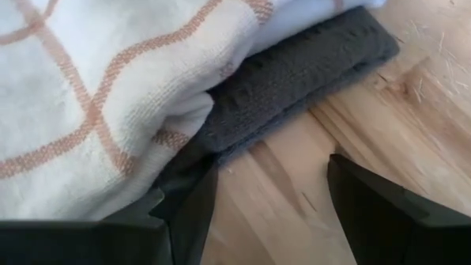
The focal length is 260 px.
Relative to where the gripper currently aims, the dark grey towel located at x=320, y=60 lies seventeen millimetres to the right and forty-three millimetres up.
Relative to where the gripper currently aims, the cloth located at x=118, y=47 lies fifty-one millimetres to the left and fifty millimetres up.
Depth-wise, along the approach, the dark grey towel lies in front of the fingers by twelve millimetres.
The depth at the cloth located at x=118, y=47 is seventy-seven millimetres.
